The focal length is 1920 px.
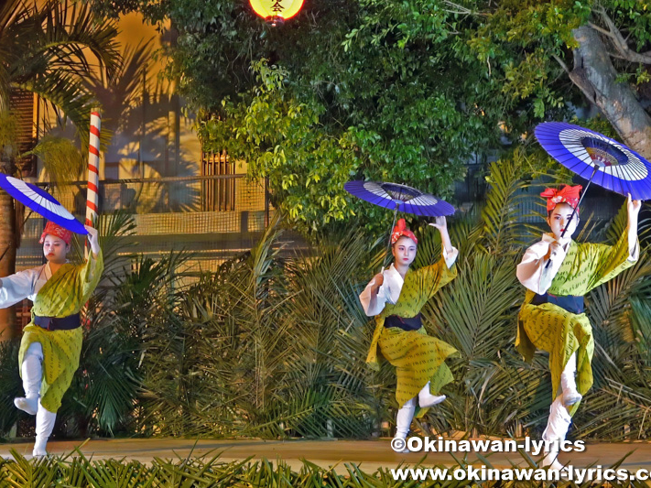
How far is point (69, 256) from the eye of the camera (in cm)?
2069

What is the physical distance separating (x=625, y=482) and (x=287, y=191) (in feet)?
41.0

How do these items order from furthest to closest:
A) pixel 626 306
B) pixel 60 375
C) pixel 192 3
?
pixel 192 3 > pixel 626 306 > pixel 60 375

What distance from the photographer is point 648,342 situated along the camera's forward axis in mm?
15586

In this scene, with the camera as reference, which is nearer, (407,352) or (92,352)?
(407,352)

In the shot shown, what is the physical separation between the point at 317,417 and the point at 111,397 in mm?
1969

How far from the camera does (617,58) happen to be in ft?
61.6

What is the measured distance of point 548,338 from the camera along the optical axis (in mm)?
11723

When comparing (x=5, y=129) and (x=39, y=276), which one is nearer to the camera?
(x=39, y=276)

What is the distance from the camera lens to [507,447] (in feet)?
44.1

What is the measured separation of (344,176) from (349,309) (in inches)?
78.2

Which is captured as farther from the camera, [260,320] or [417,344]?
[260,320]

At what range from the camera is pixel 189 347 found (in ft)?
60.6

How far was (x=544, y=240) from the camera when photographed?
11637 mm

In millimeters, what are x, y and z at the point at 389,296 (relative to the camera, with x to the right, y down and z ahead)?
(479, 390, 14369)

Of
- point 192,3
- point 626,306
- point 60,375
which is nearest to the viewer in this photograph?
point 60,375

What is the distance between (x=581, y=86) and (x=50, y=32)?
24.6 feet

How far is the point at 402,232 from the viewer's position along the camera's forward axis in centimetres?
1467

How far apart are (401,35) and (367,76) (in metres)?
0.64

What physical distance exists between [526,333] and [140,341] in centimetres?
708

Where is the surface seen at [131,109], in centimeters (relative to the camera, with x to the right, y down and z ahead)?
(-271, -188, 2679)

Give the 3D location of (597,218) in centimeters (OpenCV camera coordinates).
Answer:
(301, -28, 2128)

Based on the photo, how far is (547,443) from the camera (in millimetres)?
10793
